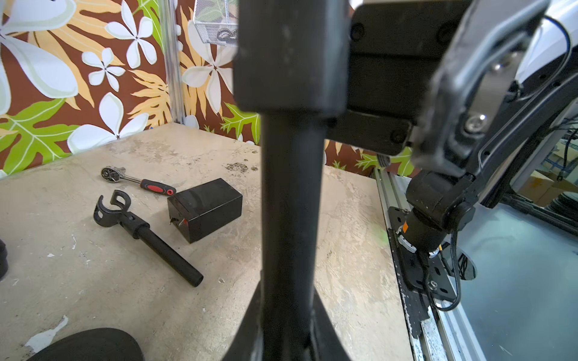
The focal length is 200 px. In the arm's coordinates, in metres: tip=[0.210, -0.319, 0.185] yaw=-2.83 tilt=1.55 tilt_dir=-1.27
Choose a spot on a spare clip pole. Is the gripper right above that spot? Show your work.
Spare clip pole: pixel (146, 238)
Where the gripper would land: below the picture
Error right in the picture ≈ -0.178 m
Error up in the picture ≈ 0.153 m
Picture right, in the arm's axes = (cos(yaw), sin(yaw)) = (cos(-2.83), sin(-2.83)) = (-0.952, -0.307)
Picture up, in the arm's axes = (-sin(yaw), cos(yaw)) = (0.307, -0.952)
Move = error right * picture right + error up * picture up = -0.178 * (-0.952, -0.307) + 0.153 * (0.307, -0.952) = (0.216, -0.091) m
Target = tip + move = (0.210, -0.319) + (0.216, -0.091) = (0.426, -0.410) m
Distance to move = sqrt(0.216^2 + (-0.091)^2) = 0.234 m
Lined up (within 0.02 m)? 0.234 >= 0.02, so no
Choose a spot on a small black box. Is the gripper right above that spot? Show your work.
Small black box: pixel (205, 209)
Where the gripper would land: below the picture
Error right in the picture ≈ -0.111 m
Error up in the picture ≈ 0.197 m
Picture right, in the arm's axes = (cos(yaw), sin(yaw)) = (cos(-2.83), sin(-2.83)) = (-0.952, -0.307)
Picture up, in the arm's axes = (-sin(yaw), cos(yaw)) = (0.307, -0.952)
Move = error right * picture right + error up * picture up = -0.111 * (-0.952, -0.307) + 0.197 * (0.307, -0.952) = (0.166, -0.153) m
Target = tip + move = (0.210, -0.319) + (0.166, -0.153) = (0.376, -0.472) m
Distance to move = sqrt(0.166^2 + (-0.153)^2) = 0.226 m
Lined up (within 0.02 m)? 0.226 >= 0.02, so no
